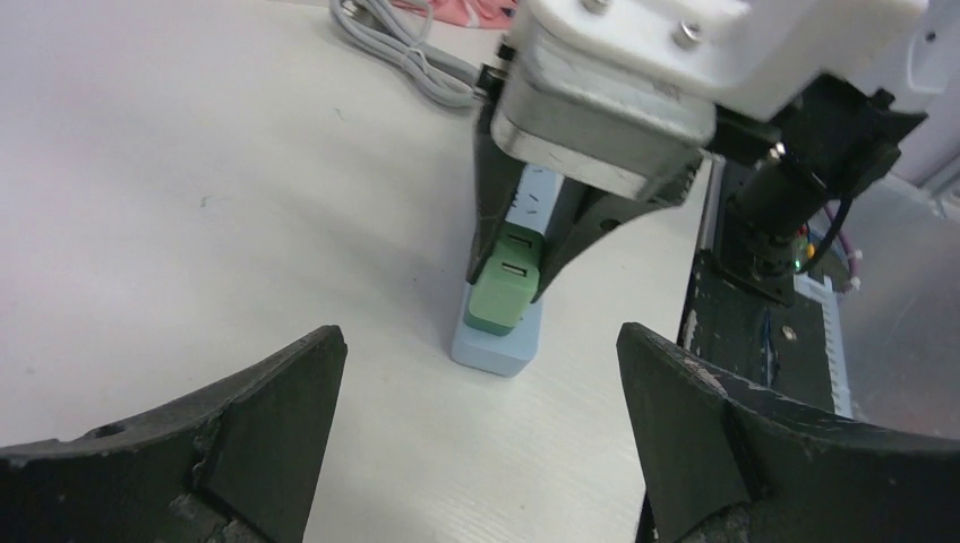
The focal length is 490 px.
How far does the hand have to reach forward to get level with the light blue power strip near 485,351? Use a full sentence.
Along the gripper's pointing direction, the light blue power strip near 485,351 lies ahead of the fingertips by 5.1cm.
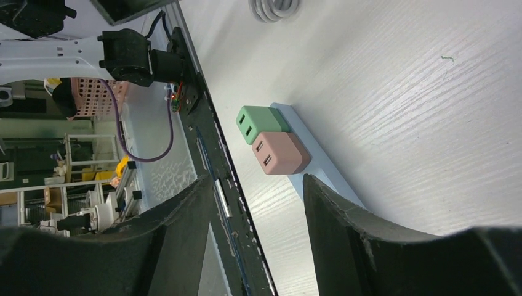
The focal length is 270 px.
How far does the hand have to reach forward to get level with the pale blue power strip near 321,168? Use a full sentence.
Along the gripper's pointing direction, the pale blue power strip near 321,168 lies ahead of the fingertips by 7.1cm.
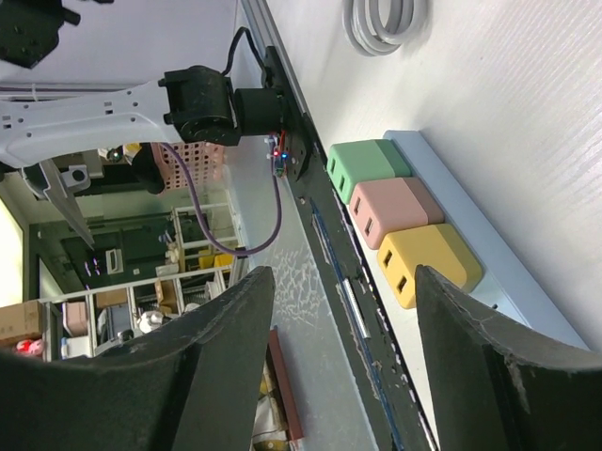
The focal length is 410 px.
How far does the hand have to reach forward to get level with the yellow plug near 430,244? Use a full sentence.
Along the gripper's pointing direction, the yellow plug near 430,244 lies ahead of the fingertips by 5.4cm.
